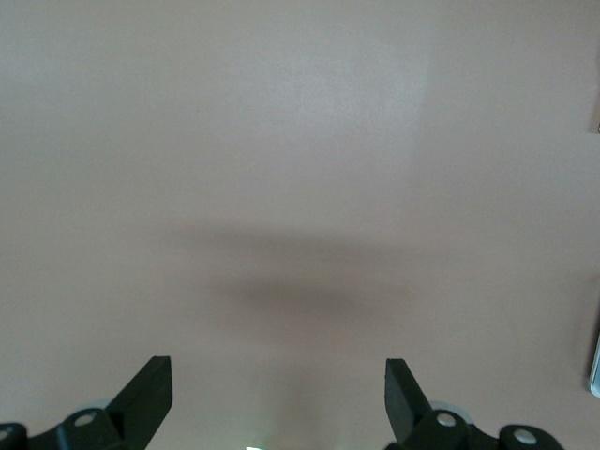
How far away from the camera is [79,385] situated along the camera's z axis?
62.0 centimetres

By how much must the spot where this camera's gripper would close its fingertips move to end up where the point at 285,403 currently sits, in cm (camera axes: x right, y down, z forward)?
(-1.9, 23.3, 44.8)

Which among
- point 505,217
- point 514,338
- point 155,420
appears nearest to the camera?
point 155,420

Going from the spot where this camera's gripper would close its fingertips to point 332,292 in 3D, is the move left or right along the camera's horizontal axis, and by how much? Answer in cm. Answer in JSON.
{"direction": "right", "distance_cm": 5.6}

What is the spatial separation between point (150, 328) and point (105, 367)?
4.38 inches

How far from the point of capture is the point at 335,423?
24.28 inches

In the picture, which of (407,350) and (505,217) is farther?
(407,350)

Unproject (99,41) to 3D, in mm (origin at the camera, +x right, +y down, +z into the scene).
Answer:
(-287, -265, 509)

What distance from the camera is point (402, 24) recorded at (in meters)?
0.49

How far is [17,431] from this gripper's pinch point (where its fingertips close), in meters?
0.09

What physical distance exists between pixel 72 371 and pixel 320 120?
586mm

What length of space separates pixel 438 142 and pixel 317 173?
7.06 inches

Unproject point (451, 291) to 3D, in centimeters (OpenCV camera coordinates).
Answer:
(23.1, 9.7, 56.4)

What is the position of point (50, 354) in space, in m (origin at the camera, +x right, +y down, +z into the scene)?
(-0.429, 0.213, 0.611)

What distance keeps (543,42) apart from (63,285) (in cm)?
80.1

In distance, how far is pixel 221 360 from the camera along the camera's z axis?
0.60 m

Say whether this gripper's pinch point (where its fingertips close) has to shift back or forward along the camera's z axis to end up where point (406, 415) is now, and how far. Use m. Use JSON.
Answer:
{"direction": "back", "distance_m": 0.047}

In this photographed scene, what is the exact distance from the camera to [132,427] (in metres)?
0.12

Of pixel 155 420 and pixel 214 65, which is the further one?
pixel 214 65

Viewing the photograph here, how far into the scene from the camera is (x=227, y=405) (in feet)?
2.03

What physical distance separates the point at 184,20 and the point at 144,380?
51.6 cm

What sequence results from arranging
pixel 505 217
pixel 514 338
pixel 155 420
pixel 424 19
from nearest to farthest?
pixel 155 420, pixel 424 19, pixel 505 217, pixel 514 338

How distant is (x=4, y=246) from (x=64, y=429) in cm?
62.9

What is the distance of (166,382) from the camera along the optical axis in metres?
0.15

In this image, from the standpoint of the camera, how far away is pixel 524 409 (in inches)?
23.58

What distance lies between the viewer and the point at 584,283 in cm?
55.5
